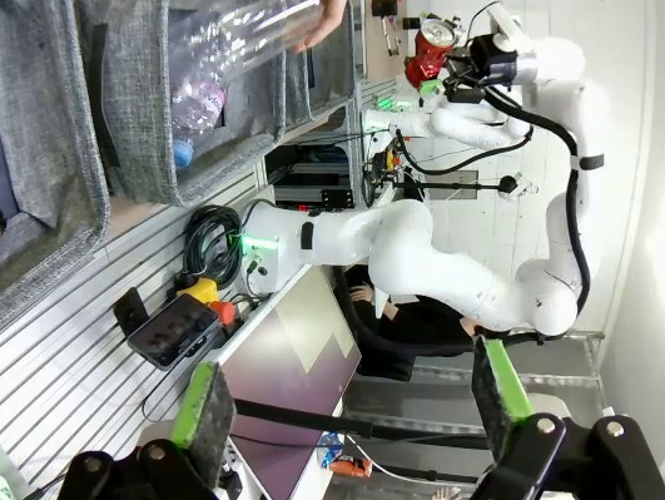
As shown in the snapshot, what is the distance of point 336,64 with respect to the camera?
902 millimetres

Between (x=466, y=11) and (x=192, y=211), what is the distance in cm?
285.3

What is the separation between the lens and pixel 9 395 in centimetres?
41.9

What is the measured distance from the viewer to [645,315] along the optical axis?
277.9cm

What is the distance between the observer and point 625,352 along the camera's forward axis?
3.071 metres

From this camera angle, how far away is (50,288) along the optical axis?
266 mm

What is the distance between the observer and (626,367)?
3013 mm

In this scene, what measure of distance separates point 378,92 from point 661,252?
2297 mm

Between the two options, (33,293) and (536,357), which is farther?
(536,357)

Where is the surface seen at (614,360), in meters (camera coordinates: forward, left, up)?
(3.280, -2.411, -0.954)

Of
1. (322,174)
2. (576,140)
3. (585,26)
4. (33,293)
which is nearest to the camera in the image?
(33,293)

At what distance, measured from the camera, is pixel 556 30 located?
269.4 centimetres

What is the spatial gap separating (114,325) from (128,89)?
0.403m

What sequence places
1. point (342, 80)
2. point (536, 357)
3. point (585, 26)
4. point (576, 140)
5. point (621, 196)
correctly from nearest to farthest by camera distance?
point (576, 140)
point (342, 80)
point (585, 26)
point (621, 196)
point (536, 357)

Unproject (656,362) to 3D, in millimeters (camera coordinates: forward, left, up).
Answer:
(2518, -2260, -797)

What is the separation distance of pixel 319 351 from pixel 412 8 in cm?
272.8

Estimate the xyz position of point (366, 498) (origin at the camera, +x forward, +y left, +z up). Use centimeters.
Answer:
(237.0, -19.6, -144.9)

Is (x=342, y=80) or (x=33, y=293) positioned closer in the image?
(x=33, y=293)

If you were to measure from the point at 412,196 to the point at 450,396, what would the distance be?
1.507 meters

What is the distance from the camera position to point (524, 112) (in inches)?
28.49

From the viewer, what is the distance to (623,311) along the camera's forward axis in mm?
3222

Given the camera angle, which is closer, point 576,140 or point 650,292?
point 576,140

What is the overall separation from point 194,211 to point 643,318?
332.6 centimetres
